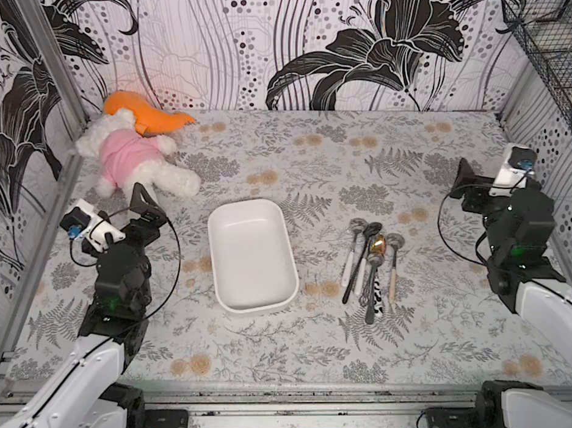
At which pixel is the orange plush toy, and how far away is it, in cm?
(148, 117), 117.4 cm
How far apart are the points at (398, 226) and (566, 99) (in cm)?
42.1
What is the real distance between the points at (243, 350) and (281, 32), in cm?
71.5
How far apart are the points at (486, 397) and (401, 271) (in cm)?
29.5
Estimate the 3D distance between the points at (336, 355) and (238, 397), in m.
0.194
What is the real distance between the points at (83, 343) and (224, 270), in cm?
38.5
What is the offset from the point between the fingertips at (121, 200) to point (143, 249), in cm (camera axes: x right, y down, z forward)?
5.6, 7.8, -5.7
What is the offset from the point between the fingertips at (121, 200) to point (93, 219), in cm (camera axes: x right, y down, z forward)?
-0.4, 1.8, -12.1
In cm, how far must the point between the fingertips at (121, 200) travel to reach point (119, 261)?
20.9
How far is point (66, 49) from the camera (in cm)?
109.6
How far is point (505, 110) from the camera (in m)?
1.244
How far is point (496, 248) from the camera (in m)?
0.688
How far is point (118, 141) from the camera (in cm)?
105.3
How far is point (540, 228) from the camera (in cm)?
61.9
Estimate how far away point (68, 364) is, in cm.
54.6
